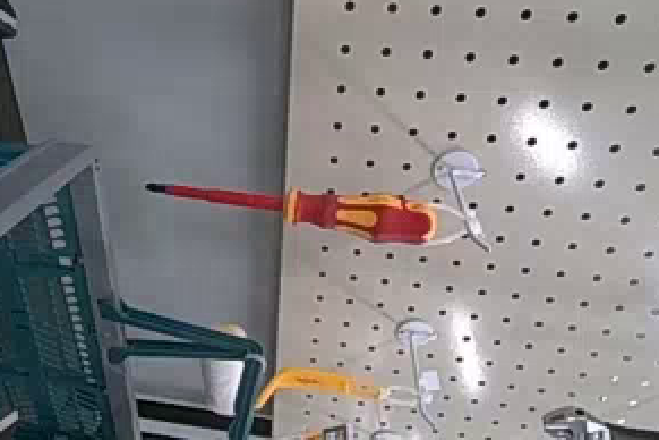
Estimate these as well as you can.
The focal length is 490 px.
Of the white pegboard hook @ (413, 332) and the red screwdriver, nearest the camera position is the red screwdriver.
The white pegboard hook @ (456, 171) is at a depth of 39cm.
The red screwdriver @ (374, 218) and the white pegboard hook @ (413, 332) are 20cm apart.
